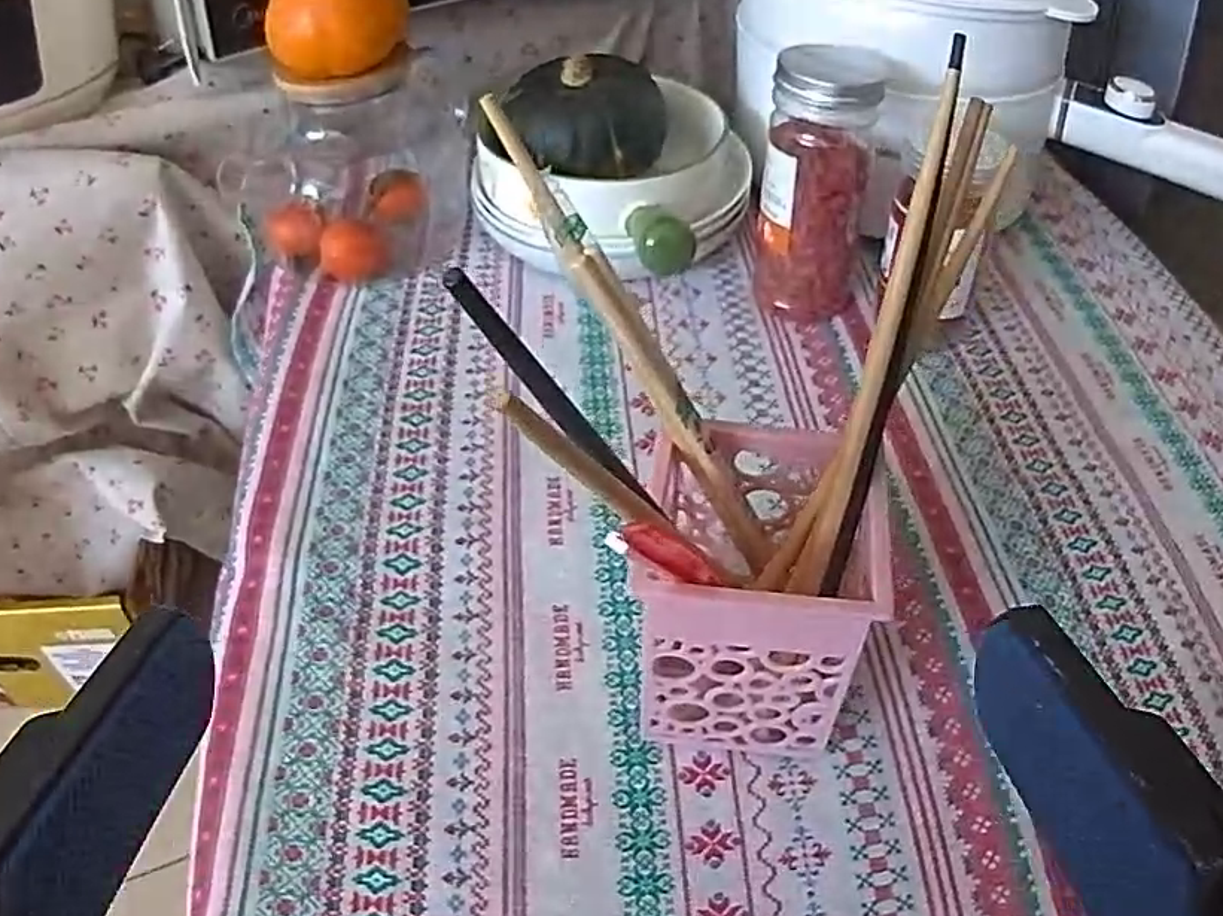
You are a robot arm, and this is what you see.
Assess: is the green squash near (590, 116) narrow enough for a finger spread of 0.2 m? True or false? Answer: True.
Taking the orange near (349, 245) as the reference point, is the pink perforated basket near (739, 668) to the right or to the left in the picture? Answer: right
Versus the orange near (349, 245), is the green squash further right or further left in the image? Answer: right
